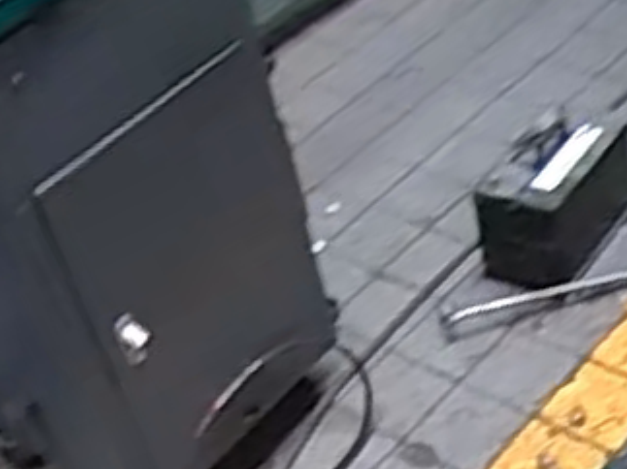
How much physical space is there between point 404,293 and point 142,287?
67.1 centimetres

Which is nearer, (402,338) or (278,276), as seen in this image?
(278,276)

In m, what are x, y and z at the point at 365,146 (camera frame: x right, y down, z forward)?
(0.117, -0.195, 2.760)

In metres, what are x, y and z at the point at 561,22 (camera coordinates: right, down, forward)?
(0.550, -0.470, 2.754)

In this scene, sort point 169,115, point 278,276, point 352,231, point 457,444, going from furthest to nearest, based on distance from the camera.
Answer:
point 352,231
point 457,444
point 278,276
point 169,115

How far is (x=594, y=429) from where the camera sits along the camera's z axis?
191.6cm

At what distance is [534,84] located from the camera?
2688 millimetres

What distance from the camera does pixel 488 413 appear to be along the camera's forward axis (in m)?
2.015

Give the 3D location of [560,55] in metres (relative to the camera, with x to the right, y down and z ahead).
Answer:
(0.536, -0.390, 2.699)

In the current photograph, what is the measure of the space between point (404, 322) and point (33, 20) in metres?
0.968

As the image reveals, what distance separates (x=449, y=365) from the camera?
6.864 feet

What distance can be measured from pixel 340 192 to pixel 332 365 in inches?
23.40

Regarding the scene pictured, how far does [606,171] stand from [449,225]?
0.347 m

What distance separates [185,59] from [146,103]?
74mm

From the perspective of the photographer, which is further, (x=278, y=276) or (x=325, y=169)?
(x=325, y=169)

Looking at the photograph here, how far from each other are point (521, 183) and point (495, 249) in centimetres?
15.3

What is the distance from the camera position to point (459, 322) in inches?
84.60

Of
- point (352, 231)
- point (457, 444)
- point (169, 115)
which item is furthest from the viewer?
point (352, 231)

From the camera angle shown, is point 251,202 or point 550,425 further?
point 550,425

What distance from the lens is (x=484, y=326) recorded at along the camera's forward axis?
2.124 m

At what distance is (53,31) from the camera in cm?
146.1

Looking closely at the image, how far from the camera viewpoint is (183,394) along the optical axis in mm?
1847

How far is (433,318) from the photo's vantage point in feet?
7.137
